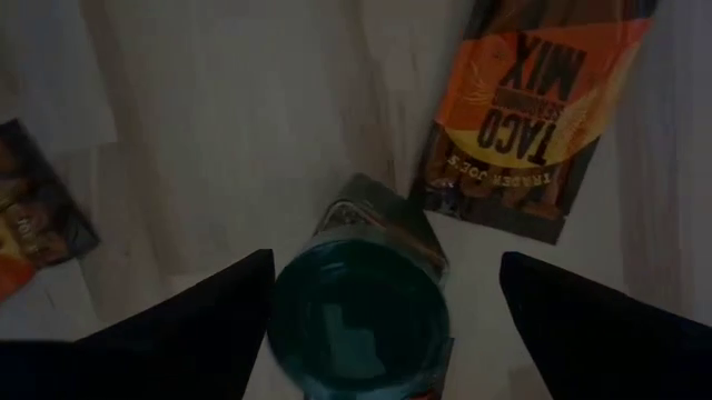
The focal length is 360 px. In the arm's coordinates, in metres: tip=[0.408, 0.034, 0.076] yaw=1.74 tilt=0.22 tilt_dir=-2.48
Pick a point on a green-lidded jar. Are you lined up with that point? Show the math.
Green-lidded jar: pixel (359, 329)
Going straight down, the gripper lands at: (392, 262)
Offset right in the picture ≈ -0.007 m
Offset up in the picture ≈ -0.008 m
Picture right, in the arm's axes = (cos(yaw), sin(yaw)) = (cos(1.74), sin(1.74)) = (-0.168, 0.986)
Picture up, in the arm's axes = (-sin(yaw), cos(yaw)) = (-0.986, -0.168)
Move = offset right × picture right + offset up × picture up = -0.007 × (-0.168, 0.986) + (-0.008) × (-0.986, -0.168) = (0.009, -0.006) m
New position = tip + move = (0.408, 0.034) + (0.009, -0.006) = (0.417, 0.028) m
Distance to move = √(0.009² + (-0.006)²) = 0.011 m
Lined up (within 0.02 m)? 0.011 < 0.02, so yes
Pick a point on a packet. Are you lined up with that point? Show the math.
Packet: pixel (545, 57)
Going straight down, the gripper lands at: (392, 262)
Offset right in the picture ≈ 0.066 m
Offset up in the picture ≈ 0.074 m
Picture right, in the arm's axes = (cos(yaw), sin(yaw)) = (cos(1.74), sin(1.74)) = (-0.168, 0.986)
Picture up, in the arm's axes = (-sin(yaw), cos(yaw)) = (-0.986, -0.168)
Move = offset right × picture right + offset up × picture up = 0.066 × (-0.168, 0.986) + 0.074 × (-0.986, -0.168) = (-0.084, 0.053) m
New position = tip + move = (0.408, 0.034) + (-0.084, 0.053) = (0.324, 0.087) m
Distance to move = √((-0.084)² + 0.053²) = 0.099 m
Lined up (within 0.02 m)? 0.099 ≥ 0.02, so no
